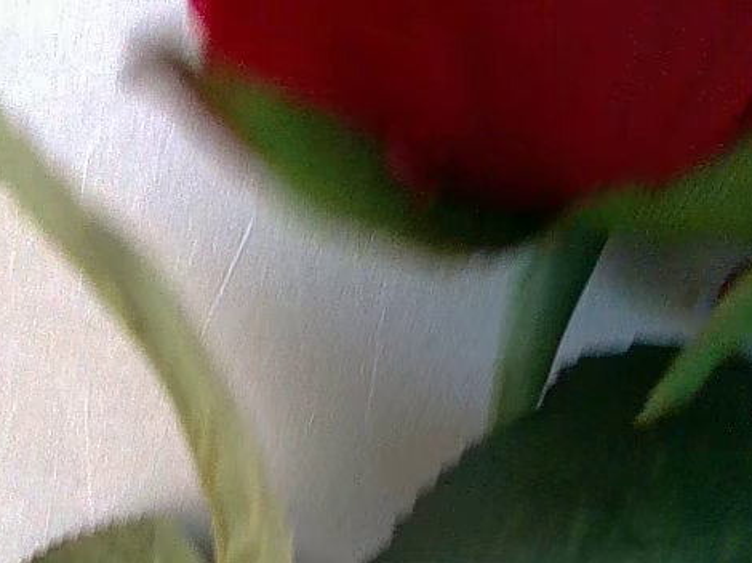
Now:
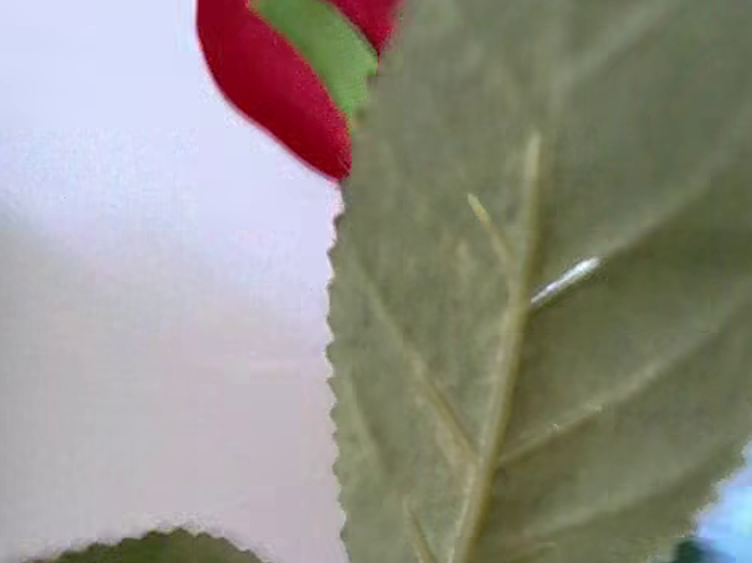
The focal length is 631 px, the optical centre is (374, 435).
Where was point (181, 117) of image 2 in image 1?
out of view
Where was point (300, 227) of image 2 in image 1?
out of view
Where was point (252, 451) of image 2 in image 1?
out of view
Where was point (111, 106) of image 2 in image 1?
out of view
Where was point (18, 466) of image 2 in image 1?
out of view
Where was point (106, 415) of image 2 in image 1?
out of view
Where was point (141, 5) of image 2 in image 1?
out of view
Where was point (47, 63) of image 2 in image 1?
out of view
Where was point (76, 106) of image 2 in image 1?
out of view
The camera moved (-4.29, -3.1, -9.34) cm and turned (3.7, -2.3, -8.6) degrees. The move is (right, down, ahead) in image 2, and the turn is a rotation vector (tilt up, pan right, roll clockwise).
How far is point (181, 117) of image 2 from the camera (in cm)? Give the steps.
Same point in image 1: out of view, so can't triangulate
Depth ≈ 18.6 cm
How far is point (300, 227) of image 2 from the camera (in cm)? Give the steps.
Same point in image 1: out of view, so can't triangulate
Depth ≈ 18.5 cm
